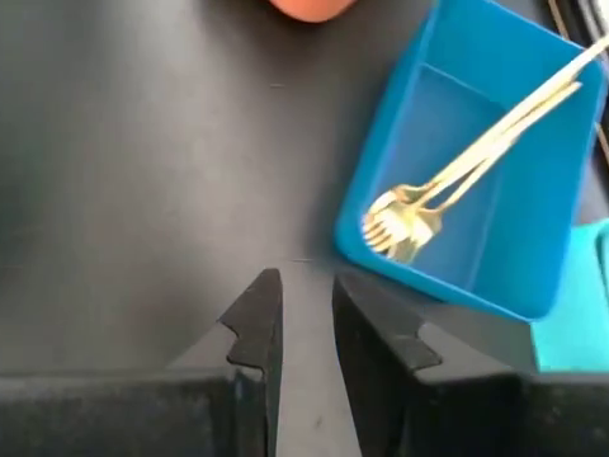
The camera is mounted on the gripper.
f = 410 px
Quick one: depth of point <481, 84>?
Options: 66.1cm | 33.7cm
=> 33.7cm
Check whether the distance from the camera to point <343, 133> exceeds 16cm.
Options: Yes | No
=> Yes
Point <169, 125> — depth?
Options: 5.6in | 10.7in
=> 10.7in
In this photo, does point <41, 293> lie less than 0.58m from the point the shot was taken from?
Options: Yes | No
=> Yes
